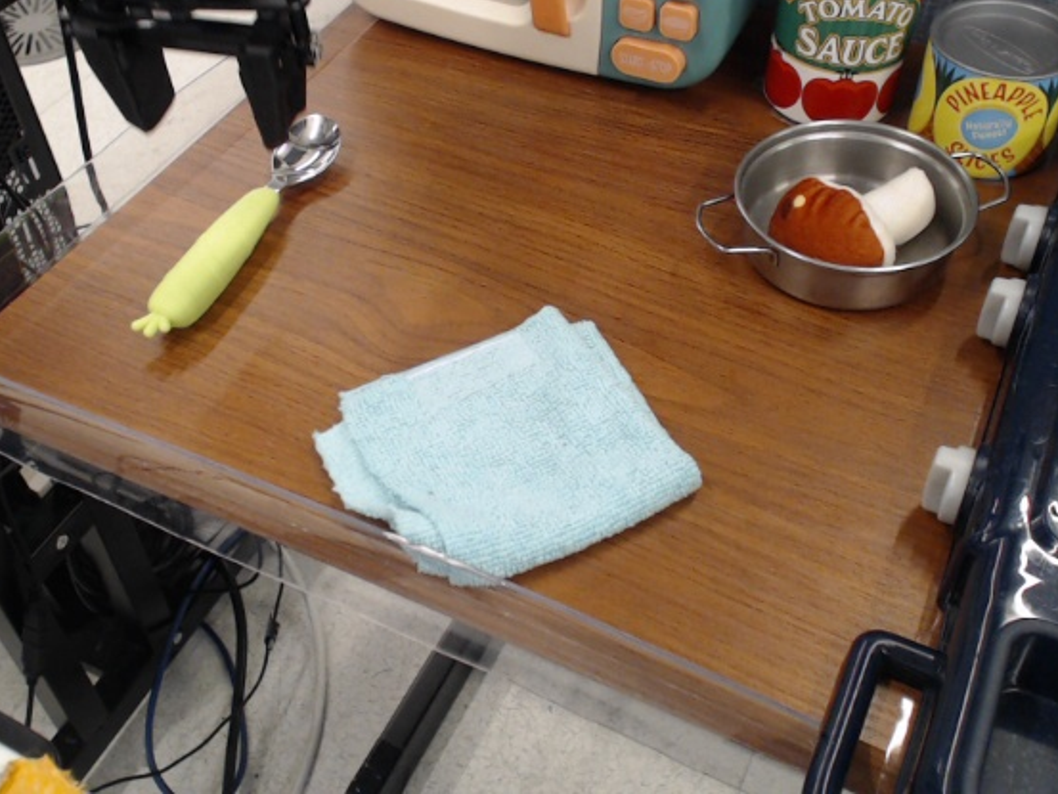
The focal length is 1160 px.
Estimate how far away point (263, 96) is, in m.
0.439
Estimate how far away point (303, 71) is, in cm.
45.7
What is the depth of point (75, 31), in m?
0.435
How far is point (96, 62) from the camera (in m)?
0.445
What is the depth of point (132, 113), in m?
0.464
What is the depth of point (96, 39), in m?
0.436
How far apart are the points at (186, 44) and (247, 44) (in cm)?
3.2
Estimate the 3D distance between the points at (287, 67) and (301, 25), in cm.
1.9
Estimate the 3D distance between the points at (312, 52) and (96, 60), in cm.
8.5
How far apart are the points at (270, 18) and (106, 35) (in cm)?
6.4
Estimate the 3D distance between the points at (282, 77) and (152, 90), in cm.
7.3
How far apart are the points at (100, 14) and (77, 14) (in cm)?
0.9
